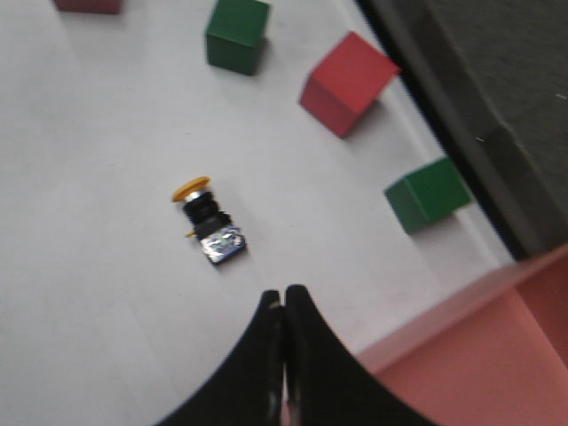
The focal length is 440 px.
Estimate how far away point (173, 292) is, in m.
0.382
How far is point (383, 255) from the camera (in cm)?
41.2
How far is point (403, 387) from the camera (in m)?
0.383
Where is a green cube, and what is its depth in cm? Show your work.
Pixel: (427, 194)
Endpoints: (395, 211), (460, 177)
Size in the image = √((460 - 395)² + (211 - 177)²) = 73 px
Actual size ≈ 6.4 cm
Distance from the camera = focal length × actual size / size in the image = 440 × 6.4 / 73 = 38.6 cm
